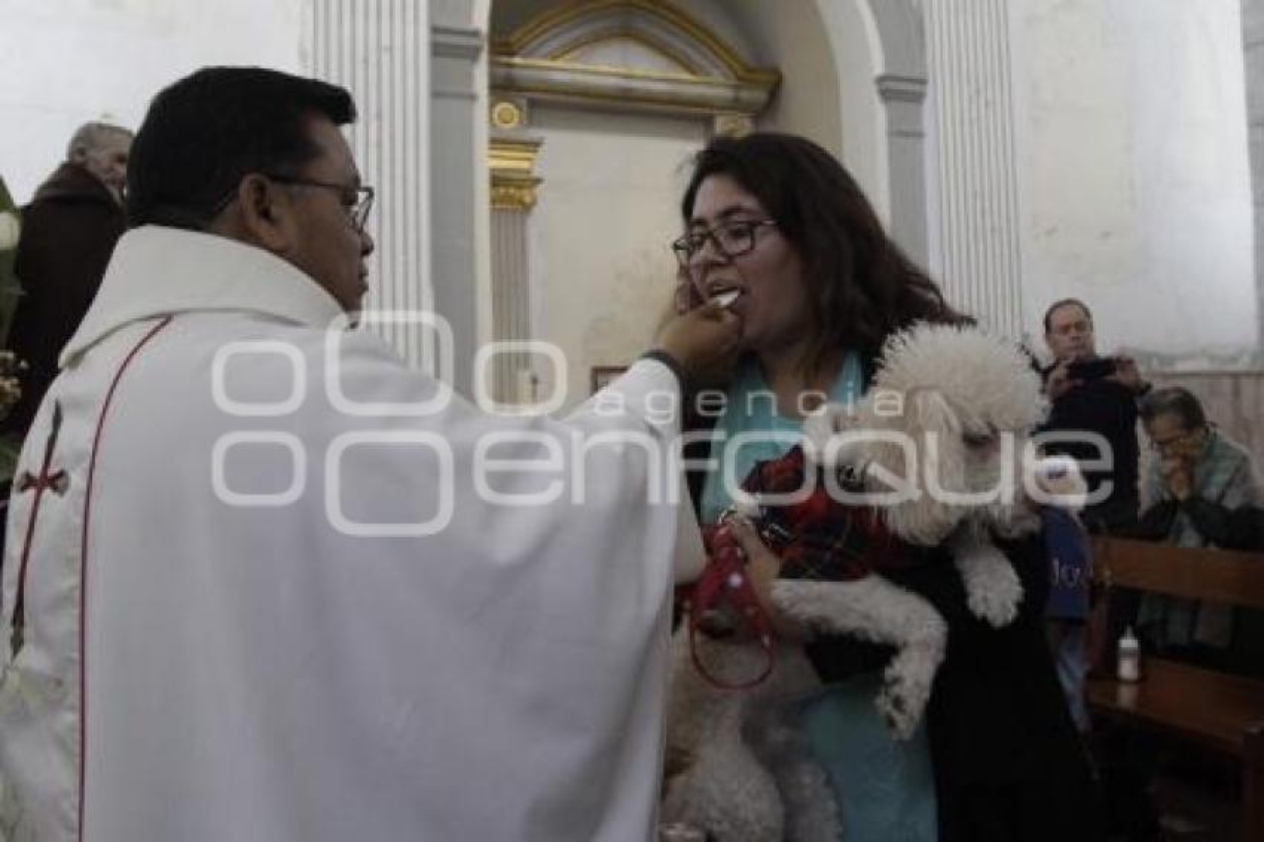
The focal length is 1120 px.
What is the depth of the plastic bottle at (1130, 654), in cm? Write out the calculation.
Endpoints: (1129, 626), (1128, 683)
Actual size ≈ 20.3 cm
Size in the image = √((1129 − 1128)² + (683 − 626)²) = 57 px
Distance = focal length × actual size / size in the image = 1120 × 20.3 / 57 = 398.9 cm
